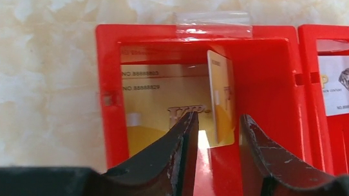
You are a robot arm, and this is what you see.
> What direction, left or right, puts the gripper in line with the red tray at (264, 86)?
Right
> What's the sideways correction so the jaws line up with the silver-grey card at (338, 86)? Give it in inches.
4in right
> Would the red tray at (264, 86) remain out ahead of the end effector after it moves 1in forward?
Yes
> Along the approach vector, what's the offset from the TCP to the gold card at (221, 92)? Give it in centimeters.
4cm
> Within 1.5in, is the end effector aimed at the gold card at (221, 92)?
Yes
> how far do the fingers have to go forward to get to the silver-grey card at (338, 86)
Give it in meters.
0.08m
